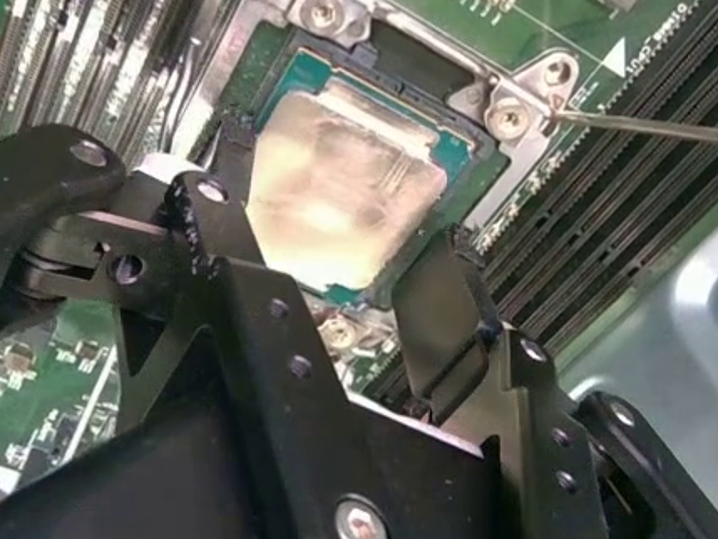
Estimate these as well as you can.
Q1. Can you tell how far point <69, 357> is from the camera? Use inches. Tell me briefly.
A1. The depth is 7.2 inches.

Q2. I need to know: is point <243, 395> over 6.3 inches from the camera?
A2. No

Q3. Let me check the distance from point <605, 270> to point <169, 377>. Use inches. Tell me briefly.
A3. Straight line: 4.8 inches.

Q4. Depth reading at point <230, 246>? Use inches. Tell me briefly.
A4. Looks like 3.9 inches.

